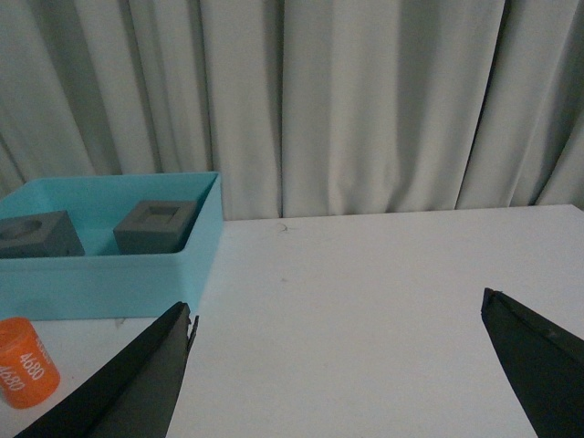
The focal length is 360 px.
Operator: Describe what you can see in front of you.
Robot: I see a white table with a light blue open container on the left holding two dark grey blocks, one with a round recess and one with a rectangular recess. An orange cylindrical object with pale markings sits on the table in front of the container. Pale grey curtains hang behind the table, and my two dark gripper fingers are visible at the bottom of the view.
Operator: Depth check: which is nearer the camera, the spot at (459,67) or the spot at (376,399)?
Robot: the spot at (376,399)
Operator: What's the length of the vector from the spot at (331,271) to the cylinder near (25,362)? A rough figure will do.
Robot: roughly 37 cm
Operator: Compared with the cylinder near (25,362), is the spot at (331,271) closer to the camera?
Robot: no
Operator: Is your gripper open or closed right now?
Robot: My gripper is open, with a wide gap between its two dark fingers.
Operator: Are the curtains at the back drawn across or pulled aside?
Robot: Drawn across
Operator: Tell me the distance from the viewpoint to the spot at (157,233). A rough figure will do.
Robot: roughly 48 cm
